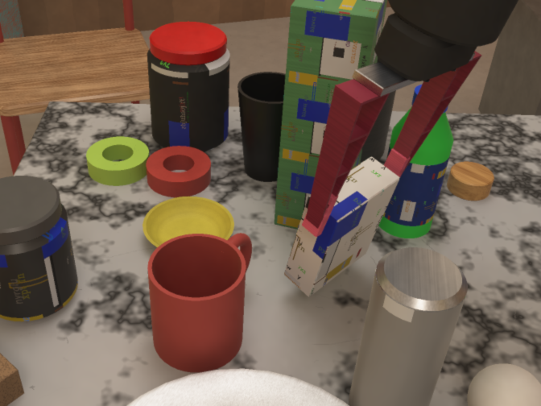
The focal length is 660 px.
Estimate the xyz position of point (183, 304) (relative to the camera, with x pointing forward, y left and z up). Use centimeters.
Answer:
(44.1, 5.9, -6.8)

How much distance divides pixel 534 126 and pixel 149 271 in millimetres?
548

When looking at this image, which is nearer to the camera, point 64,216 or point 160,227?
point 64,216

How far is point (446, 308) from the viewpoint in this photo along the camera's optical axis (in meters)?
0.37

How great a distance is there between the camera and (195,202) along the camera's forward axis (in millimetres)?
627

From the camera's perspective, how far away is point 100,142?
2.263ft

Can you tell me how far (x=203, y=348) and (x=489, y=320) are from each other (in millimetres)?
239

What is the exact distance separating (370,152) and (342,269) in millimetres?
201

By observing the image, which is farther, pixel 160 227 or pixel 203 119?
pixel 203 119

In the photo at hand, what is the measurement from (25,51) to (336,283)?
1541 mm

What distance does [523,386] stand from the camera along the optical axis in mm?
433

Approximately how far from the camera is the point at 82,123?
2.473ft

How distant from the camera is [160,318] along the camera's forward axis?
18.23 inches

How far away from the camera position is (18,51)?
1.82m

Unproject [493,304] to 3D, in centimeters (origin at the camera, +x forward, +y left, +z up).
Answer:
(56.0, -18.7, -8.5)

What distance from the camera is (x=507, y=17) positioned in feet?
1.26

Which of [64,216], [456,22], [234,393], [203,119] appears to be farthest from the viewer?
[203,119]

